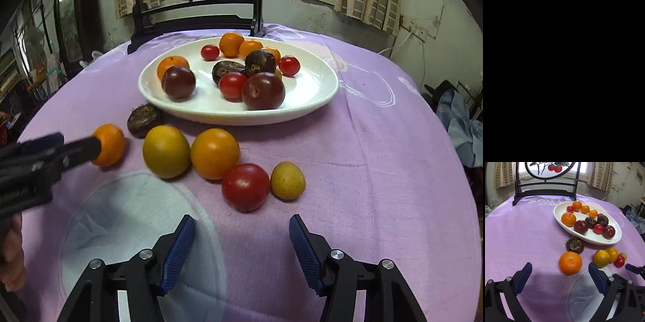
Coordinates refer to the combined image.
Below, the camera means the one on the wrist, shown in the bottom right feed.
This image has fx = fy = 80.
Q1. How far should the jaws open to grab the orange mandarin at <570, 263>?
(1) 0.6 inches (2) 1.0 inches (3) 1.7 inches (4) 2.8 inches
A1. 3

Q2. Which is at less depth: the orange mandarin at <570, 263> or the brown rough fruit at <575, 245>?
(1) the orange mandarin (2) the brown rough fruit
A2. 1

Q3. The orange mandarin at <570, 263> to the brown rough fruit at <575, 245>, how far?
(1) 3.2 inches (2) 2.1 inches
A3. 2

